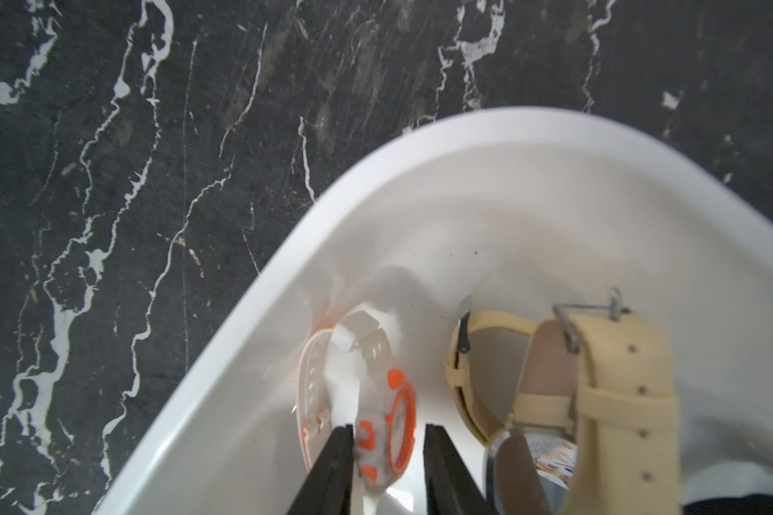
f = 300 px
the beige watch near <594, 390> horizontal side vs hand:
right
